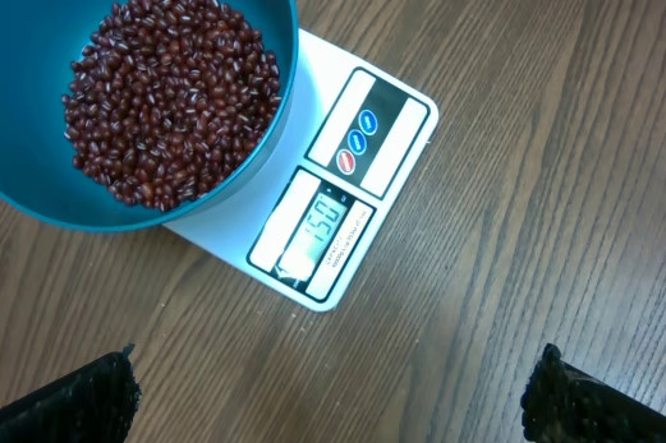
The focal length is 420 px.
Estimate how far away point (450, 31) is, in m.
0.28
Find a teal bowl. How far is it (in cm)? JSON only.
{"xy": [12, 42], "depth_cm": 21.3}
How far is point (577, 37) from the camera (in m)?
0.27
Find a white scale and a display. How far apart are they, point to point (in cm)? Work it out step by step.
White scale: at (290, 229), depth ≈ 25.4 cm
Display: at (327, 211), depth ≈ 25.5 cm
Offset in the image plane ≈ 2.5 cm
Depth offset = 25.5 − 25.4 = 0.1 cm
Straight-line distance = √(offset in the image plane² + depth offset²) = √(2.5² + 0.1²) = 2.5 cm
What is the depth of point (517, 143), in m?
0.27
